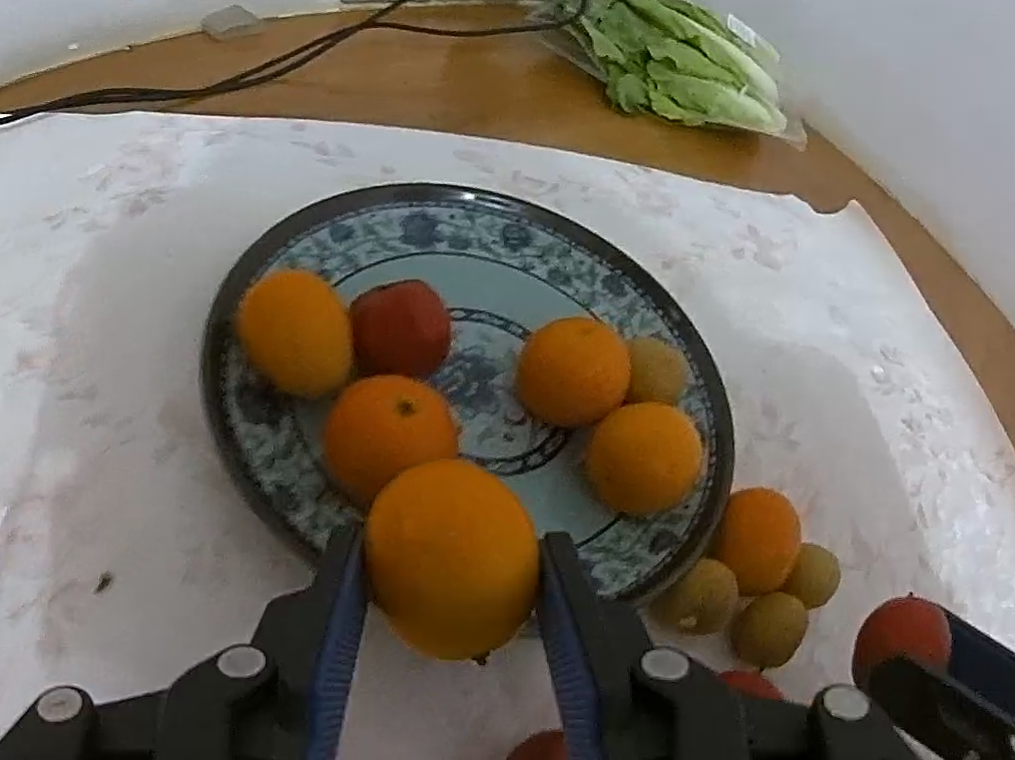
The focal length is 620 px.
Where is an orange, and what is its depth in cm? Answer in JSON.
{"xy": [452, 572], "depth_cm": 10.2}
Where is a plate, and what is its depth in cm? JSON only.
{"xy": [472, 216], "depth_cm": 24.3}
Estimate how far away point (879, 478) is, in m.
0.230
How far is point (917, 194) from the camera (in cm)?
47.1
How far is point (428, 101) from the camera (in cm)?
33.5
